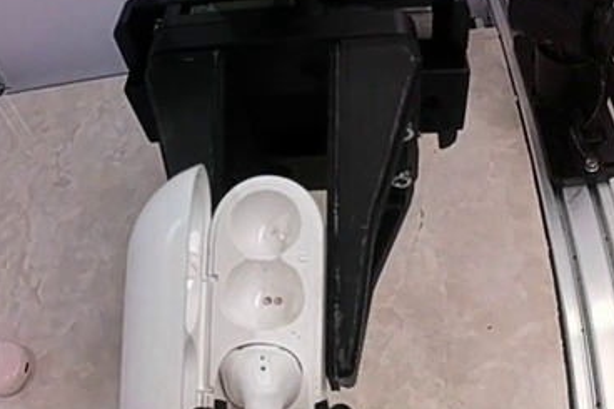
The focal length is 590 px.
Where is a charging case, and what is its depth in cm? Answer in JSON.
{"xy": [224, 281], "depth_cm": 11.5}
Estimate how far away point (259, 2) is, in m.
0.16
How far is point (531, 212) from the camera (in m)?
0.43
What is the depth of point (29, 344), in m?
0.47
